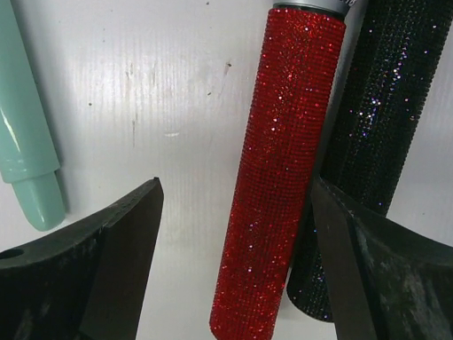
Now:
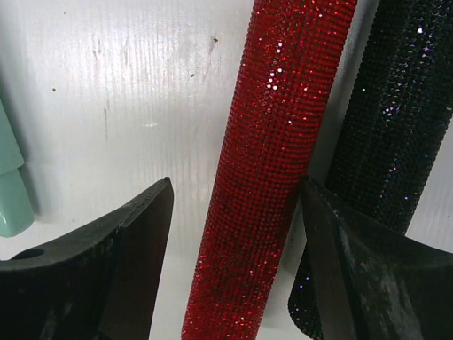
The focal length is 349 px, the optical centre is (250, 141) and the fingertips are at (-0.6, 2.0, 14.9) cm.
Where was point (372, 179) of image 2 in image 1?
[357, 180]
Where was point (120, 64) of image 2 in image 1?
[148, 83]
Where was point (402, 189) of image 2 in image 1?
[379, 186]
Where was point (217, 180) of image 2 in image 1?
[238, 183]
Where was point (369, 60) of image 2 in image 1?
[350, 82]
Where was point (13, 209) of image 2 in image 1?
[49, 206]
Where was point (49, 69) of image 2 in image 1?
[87, 87]
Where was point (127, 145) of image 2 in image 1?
[151, 151]
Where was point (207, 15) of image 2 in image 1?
[223, 45]
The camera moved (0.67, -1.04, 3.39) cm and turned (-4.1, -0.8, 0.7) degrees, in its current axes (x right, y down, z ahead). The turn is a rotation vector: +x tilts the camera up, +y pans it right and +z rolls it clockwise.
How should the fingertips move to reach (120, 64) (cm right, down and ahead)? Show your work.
In image 1: (148, 83)
Lens distortion: small
Corrected for the turn = (148, 83) rotated by (4.1, 0.8, -0.7) degrees = (151, 59)
Shift in x = 151 - 120 = 31 px
Pixels from centre = 151 - 250 = -99 px
Depth = (focal length * move right - pixels from centre * move ahead) / shift = (349 * 0.67 - (-99) * 3.39) / 31 = (233.83 - (-335.61)) / 31 = 569.44 / 31 = 18.4 cm
Right of the camera = (x - centre x) * depth / focal length = (120 - 250) * 18.4 / 349 = -6.9 cm
Down from the camera = (y - centre y) * depth / focal length = (64 - 141) * 18.4 / 349 = -4.1 cm
Offset = (right, down, depth) - fingertips = (-6.9, -4.1, 18.4) - (-0.6, 2.0, 14.9) = (-6.3, -6.1, 3.5) cm
Between the fingers? no
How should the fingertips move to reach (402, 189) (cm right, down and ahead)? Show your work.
In image 1: (379, 186)
Lens distortion: small
Corrected for the turn = (379, 186) rotated by (4.1, 0.8, -0.7) degrees = (384, 159)
Shift in y = 159 - 189 = -30 px
Pixels from centre = 159 - 141 = 18 px
Depth = (focal length * move down - pixels from centre * move ahead) / shift = (349 * (-1.04) - 18 * 3.39) / (-30) = (-362.96 - 61.02) / (-30) = -423.98 / (-30) = 14.1 cm
Right of the camera = (x - centre x) * depth / focal length = (402 - 250) * 14.1 / 349 = 6.1 cm
Down from the camera = (y - centre y) * depth / focal length = (189 - 141) * 14.1 / 349 = 1.9 cm
Offset = (right, down, depth) - fingertips = (6.1, 1.9, 14.1) - (-0.6, 2.0, 14.9) = (6.7, -0.1, -0.8) cm
Between the fingers? no
